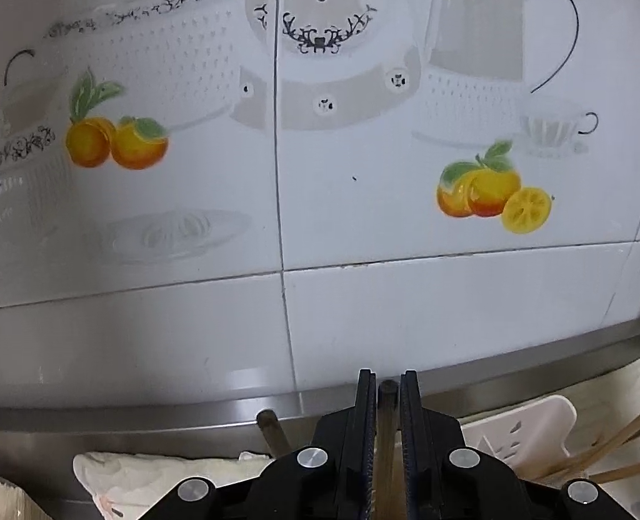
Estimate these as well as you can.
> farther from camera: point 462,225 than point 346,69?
Yes
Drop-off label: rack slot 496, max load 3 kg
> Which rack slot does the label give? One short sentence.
The label gives rack slot 496.
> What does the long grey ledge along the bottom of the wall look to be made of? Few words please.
Metal, probably stainless steel
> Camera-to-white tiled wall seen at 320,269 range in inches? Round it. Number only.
10
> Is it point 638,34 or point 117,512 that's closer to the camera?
point 638,34
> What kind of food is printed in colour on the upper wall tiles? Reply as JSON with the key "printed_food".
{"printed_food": "fruit"}
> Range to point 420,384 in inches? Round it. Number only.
12
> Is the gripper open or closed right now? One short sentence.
The gripper is nearly closed, with just a narrow gap between its fingers.
